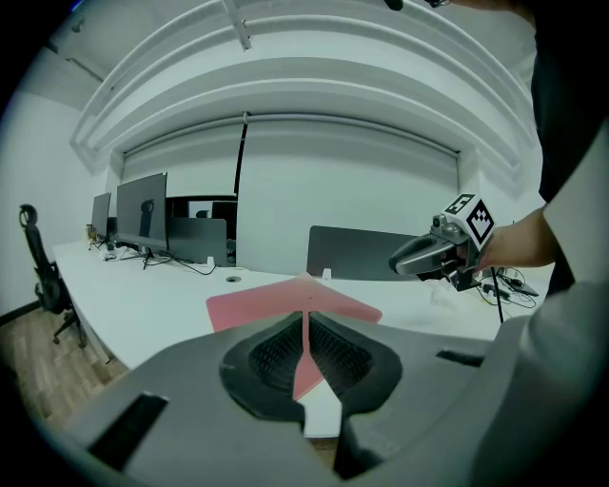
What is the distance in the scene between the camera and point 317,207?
0.904 metres

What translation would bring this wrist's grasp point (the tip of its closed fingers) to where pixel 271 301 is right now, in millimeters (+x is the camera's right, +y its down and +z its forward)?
(-126, 148, 355)

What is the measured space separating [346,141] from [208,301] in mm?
1143

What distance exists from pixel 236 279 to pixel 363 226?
79.9cm

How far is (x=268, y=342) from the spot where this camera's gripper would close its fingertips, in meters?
0.049

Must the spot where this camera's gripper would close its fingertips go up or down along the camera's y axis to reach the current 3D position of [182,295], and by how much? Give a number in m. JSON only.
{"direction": "down", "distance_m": 0.135}

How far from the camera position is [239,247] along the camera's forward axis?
0.960 metres

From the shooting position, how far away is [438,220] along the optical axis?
212 mm

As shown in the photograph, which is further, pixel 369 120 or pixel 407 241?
pixel 369 120

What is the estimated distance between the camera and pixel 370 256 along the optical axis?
0.656 metres

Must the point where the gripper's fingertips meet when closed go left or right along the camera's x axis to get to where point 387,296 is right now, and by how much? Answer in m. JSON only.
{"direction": "right", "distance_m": 0.331}

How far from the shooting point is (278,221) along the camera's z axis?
0.924 metres

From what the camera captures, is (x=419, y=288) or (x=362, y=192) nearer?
(x=419, y=288)

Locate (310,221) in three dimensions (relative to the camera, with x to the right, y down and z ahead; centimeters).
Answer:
(2.8, -13.6, 91.7)

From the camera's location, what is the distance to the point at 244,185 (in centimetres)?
90.1

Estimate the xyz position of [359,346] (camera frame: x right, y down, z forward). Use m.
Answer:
(0.025, 0.049, 0.057)

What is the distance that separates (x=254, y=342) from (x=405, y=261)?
0.238 metres

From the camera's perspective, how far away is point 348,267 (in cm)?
66.9

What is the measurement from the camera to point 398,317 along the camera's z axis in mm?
391

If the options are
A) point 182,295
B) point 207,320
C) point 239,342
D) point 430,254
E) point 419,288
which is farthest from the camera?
point 419,288

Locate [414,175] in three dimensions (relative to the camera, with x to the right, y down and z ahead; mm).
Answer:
(780, -483, 842)

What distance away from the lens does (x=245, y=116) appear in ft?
2.579

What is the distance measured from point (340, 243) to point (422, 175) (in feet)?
2.877

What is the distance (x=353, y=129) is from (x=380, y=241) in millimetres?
792

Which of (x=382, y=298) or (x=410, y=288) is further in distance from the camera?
(x=410, y=288)

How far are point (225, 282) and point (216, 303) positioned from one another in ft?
0.545

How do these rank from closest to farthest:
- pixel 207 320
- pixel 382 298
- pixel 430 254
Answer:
pixel 430 254 → pixel 207 320 → pixel 382 298
